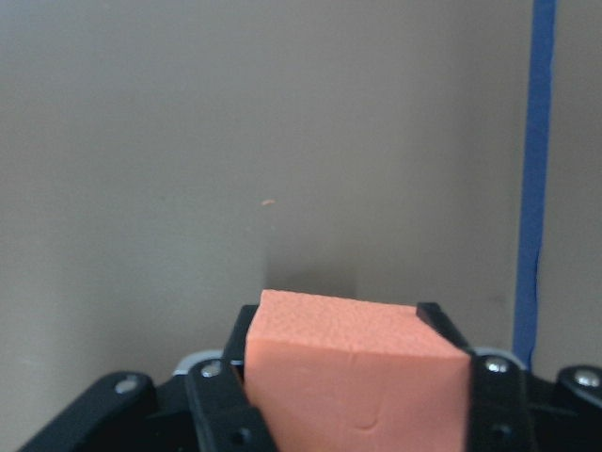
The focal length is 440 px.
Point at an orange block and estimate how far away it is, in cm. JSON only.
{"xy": [348, 376], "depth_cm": 11.0}
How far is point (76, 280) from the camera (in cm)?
19.0
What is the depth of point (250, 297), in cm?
18.9
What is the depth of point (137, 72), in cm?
18.9
